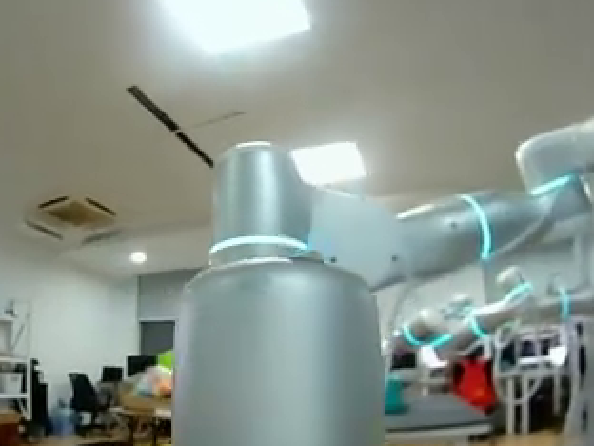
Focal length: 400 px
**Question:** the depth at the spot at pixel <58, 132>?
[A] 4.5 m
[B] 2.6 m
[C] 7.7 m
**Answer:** [B] 2.6 m

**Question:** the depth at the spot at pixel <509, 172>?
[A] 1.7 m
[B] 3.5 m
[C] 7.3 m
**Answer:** [B] 3.5 m

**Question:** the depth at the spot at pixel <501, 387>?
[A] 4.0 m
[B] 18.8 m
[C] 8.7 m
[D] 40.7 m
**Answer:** [A] 4.0 m

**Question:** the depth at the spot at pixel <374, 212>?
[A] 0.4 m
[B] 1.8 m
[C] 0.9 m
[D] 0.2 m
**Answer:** [A] 0.4 m

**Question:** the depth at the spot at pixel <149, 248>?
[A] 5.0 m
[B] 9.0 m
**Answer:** [A] 5.0 m

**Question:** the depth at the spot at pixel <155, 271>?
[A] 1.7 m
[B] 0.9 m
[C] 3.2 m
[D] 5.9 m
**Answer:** [D] 5.9 m

